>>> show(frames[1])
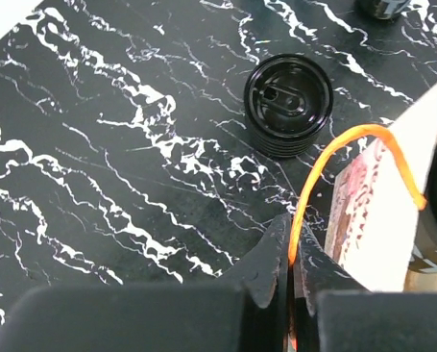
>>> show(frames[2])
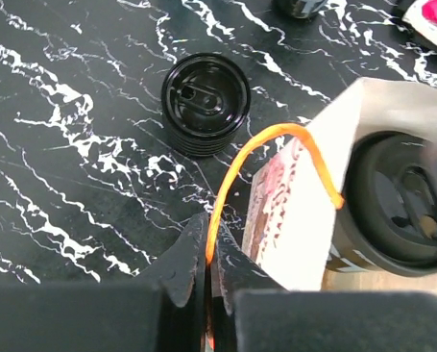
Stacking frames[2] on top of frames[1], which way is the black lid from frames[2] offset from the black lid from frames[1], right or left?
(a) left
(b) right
(a)
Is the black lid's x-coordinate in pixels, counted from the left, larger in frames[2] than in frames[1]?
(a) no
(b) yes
(a)
